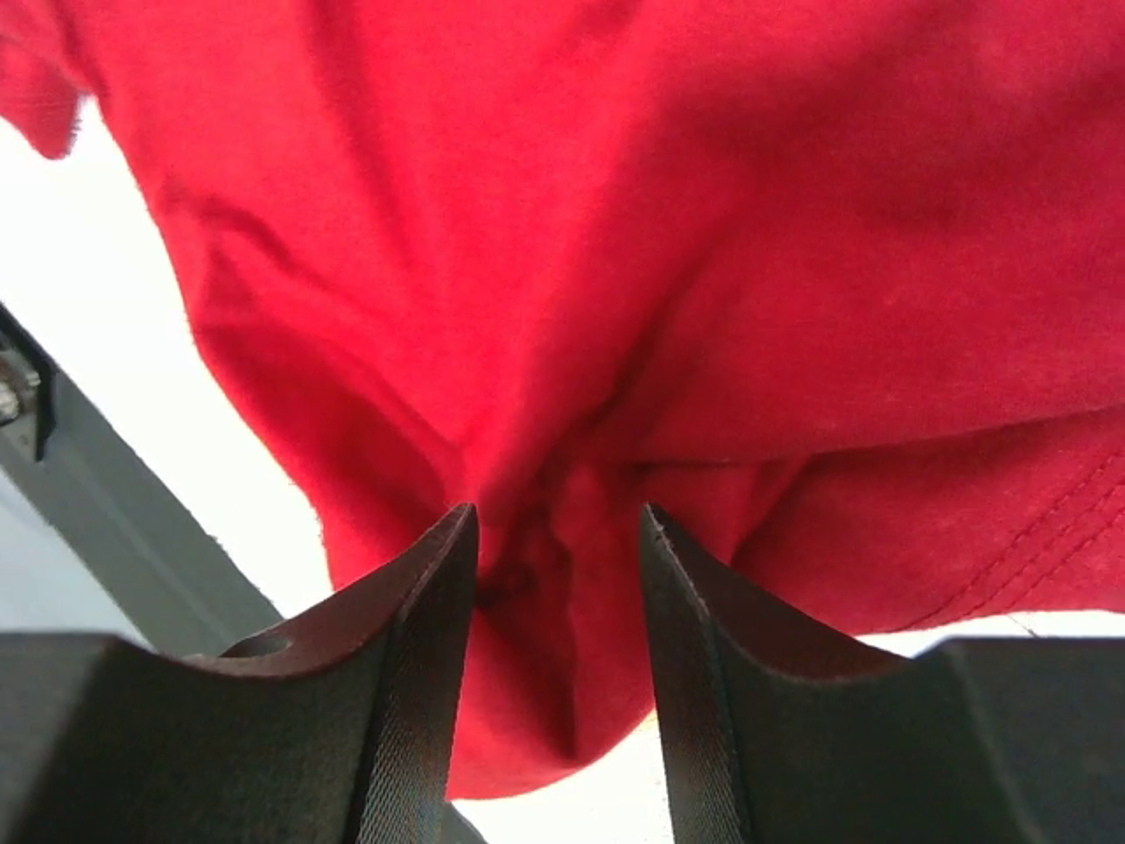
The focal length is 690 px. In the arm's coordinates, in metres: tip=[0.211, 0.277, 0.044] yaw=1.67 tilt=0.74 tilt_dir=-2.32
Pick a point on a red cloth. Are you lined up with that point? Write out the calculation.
Red cloth: pixel (763, 268)
Going straight down, the gripper lands at: (611, 478)
Error right in the picture ≈ 0.031 m
Error up in the picture ≈ 0.052 m
Picture right, in the arm's axes = (cos(yaw), sin(yaw)) = (cos(1.67), sin(1.67)) = (-0.099, 0.995)
Picture up, in the arm's axes = (-sin(yaw), cos(yaw)) = (-0.995, -0.099)
Move = error right × picture right + error up × picture up = 0.031 × (-0.099, 0.995) + 0.052 × (-0.995, -0.099) = (-0.055, 0.026) m
Goal = tip + move = (0.211, 0.277) + (-0.055, 0.026) = (0.156, 0.303) m
Length of the move = √((-0.055)² + 0.026²) = 0.061 m
Lined up (within 0.02 m)? 0.061 ≥ 0.02, so no
